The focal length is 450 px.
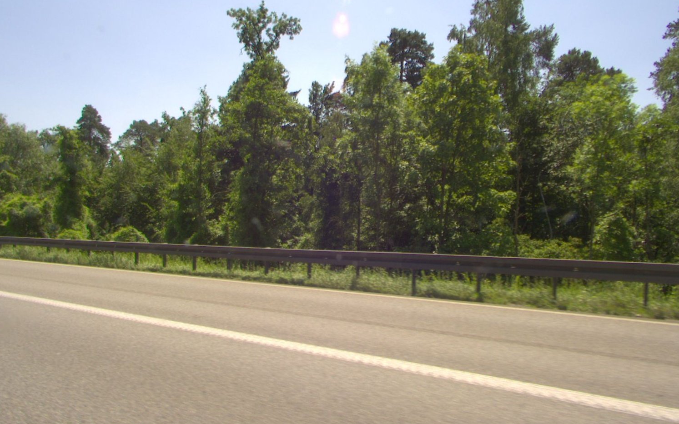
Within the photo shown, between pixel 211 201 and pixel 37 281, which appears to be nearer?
pixel 37 281

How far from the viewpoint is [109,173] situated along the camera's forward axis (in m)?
48.0

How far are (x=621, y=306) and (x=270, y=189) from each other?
19.1 meters

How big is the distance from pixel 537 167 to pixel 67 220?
34737 mm

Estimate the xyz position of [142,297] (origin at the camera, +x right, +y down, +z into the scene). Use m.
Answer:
(-3.75, 1.58, 8.37)

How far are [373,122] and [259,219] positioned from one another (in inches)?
368

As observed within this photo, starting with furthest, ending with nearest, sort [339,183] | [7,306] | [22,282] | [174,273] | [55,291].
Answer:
[339,183], [174,273], [22,282], [55,291], [7,306]

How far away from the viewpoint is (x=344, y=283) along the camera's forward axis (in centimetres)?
988

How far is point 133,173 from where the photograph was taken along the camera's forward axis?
43019 mm

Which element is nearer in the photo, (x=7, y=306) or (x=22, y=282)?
(x=7, y=306)

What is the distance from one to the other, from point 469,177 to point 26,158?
48770mm

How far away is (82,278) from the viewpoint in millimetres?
10869

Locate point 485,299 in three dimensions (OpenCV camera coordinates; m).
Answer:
(2.70, 1.56, 8.38)

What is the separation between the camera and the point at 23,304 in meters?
7.62

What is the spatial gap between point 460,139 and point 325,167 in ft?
27.7

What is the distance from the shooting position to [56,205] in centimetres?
3581

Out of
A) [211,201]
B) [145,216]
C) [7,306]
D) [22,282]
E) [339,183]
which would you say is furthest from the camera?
[145,216]

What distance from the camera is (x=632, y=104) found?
705 inches

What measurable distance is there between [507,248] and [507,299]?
13135 millimetres

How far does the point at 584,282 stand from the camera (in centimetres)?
899

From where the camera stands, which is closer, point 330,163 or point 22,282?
point 22,282

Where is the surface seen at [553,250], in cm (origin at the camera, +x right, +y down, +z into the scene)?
(915, 160, 1944)

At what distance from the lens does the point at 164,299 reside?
819 centimetres
